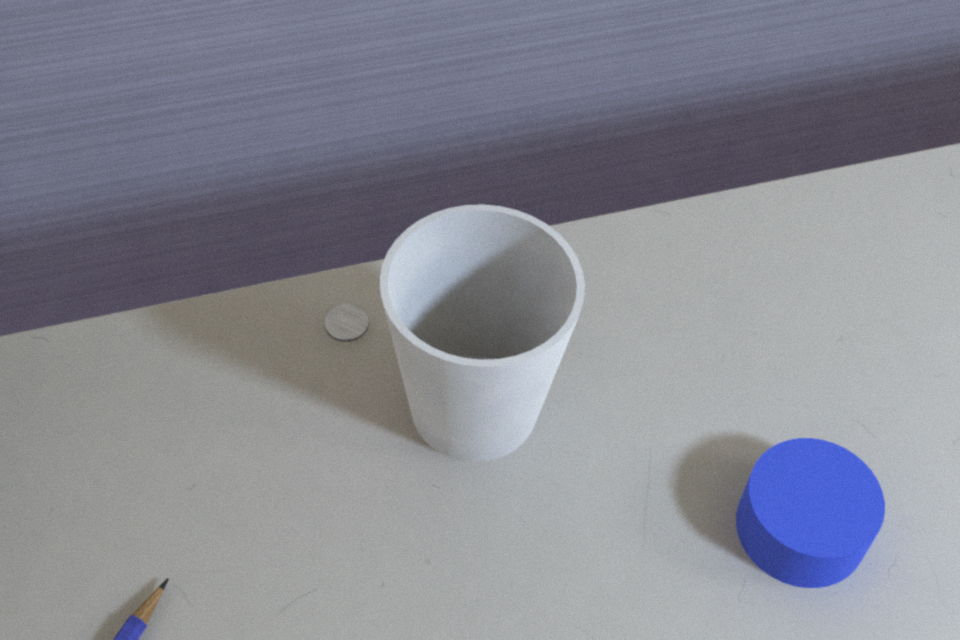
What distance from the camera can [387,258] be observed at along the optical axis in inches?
19.90

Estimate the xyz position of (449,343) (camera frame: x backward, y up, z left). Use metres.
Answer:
(-0.572, -0.010, 0.013)

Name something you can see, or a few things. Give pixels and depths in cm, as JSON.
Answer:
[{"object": "cup", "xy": [480, 312], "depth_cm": 56.2}, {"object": "cylinder", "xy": [809, 512], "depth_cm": 51.6}]

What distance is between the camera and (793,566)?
51.5 cm

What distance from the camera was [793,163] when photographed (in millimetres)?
1221

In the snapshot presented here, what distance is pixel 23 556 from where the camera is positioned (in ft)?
1.710

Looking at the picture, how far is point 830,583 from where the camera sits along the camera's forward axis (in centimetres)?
52.5

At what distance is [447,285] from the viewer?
1.793ft

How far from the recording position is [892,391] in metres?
0.584

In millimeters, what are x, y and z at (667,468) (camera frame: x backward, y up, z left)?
(-556, -62, -78)

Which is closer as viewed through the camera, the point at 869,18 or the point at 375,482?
the point at 375,482

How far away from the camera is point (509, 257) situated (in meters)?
0.537

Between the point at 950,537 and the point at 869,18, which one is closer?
the point at 950,537

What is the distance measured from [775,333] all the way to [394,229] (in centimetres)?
57.7

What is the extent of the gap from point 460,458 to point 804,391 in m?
0.154

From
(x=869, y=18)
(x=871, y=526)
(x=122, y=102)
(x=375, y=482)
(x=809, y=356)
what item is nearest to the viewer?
(x=871, y=526)

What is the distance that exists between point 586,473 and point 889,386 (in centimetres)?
14.3

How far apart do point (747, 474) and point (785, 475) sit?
0.104ft
